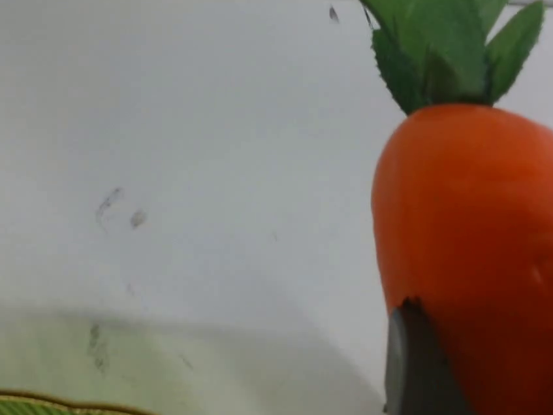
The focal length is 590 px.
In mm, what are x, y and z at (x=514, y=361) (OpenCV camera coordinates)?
(42, 27, 105)

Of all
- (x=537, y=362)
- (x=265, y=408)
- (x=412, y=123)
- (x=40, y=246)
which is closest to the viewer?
(x=537, y=362)

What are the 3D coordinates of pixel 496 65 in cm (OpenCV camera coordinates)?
(4.8, -3.1, 12.9)

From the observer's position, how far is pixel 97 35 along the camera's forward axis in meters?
0.311

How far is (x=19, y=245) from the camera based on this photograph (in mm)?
272

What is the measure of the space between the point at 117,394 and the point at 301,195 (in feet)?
0.386

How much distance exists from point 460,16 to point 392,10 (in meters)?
0.015

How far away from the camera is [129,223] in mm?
273

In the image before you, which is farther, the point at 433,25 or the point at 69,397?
the point at 69,397

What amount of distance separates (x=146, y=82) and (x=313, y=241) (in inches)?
4.67

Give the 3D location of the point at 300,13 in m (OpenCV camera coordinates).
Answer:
(0.013, -0.101, 0.310)

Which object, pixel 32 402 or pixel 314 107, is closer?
pixel 32 402

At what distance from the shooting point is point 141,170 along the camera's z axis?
0.928 ft

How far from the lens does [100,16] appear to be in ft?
1.034

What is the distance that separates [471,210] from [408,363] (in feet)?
0.112

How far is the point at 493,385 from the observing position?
0.104 metres

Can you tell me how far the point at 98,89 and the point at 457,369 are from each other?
245 mm

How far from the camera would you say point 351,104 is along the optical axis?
29.0cm

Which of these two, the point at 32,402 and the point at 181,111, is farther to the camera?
the point at 181,111

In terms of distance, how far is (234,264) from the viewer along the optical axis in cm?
26.4

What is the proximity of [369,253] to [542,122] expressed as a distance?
0.106 meters

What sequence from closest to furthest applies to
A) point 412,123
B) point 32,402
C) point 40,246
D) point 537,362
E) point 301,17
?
1. point 537,362
2. point 412,123
3. point 32,402
4. point 40,246
5. point 301,17

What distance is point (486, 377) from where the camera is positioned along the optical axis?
10.5 centimetres
